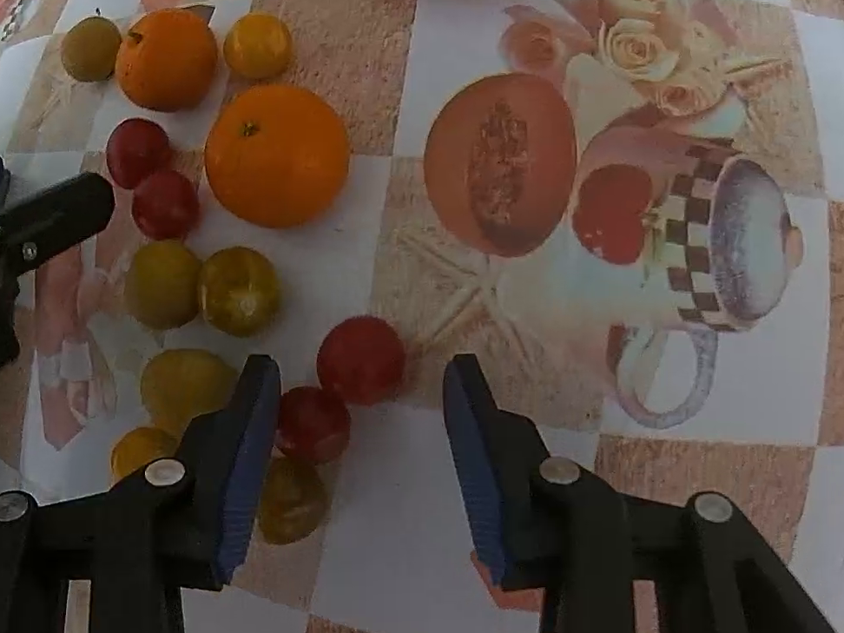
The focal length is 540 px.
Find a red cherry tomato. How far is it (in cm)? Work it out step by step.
Location: (362, 359)
Opposite edges: (316, 360), (406, 360)
Size in the image = 406 - 316 = 90 px
True size ~ 2.1 cm
Depth = focal length * true size / size in the image = 540 * 2.1 / 90 = 12.6 cm
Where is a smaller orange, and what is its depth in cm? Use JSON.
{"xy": [167, 60], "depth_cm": 15.6}
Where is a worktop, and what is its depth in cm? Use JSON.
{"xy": [713, 463], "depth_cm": 10.1}
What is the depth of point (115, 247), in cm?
17.4
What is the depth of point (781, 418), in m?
0.10
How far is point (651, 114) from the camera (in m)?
0.13
